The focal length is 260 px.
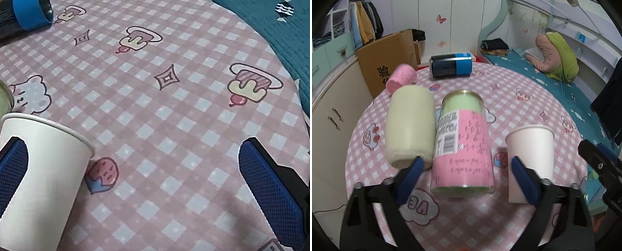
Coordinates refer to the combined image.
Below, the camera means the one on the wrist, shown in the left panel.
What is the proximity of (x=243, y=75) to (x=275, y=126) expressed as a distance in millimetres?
63

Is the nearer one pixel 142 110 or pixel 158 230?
pixel 158 230

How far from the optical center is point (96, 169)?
207 millimetres

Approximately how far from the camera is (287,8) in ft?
2.391

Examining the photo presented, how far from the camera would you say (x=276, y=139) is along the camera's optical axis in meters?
0.191

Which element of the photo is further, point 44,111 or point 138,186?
point 44,111

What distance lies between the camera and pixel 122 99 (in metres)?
0.247

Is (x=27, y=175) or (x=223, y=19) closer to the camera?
(x=27, y=175)

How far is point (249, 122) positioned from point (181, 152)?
0.059m

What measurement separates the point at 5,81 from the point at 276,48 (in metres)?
0.643

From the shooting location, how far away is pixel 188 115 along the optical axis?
22.2 centimetres

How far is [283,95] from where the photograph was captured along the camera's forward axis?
8.37 inches

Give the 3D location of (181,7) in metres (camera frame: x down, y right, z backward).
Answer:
(-0.154, 0.038, -0.322)

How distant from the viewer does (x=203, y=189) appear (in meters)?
0.183

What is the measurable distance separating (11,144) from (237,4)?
873 millimetres

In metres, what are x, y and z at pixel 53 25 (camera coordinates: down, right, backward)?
(-0.149, -0.156, -0.360)

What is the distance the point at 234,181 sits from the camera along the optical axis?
181 mm

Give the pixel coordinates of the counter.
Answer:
(174,113)
